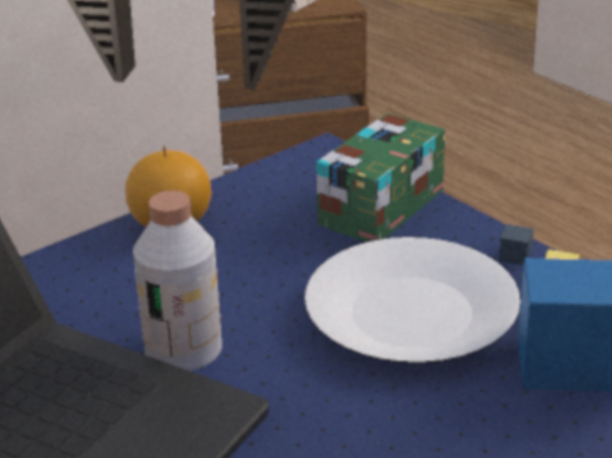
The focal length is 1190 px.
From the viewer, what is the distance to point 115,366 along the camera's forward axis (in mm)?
927

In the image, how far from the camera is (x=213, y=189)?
1.181 meters

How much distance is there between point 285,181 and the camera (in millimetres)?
1192

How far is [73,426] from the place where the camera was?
2.851 ft

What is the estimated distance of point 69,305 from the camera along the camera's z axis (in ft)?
3.345

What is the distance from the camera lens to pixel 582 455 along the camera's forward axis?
2.767ft
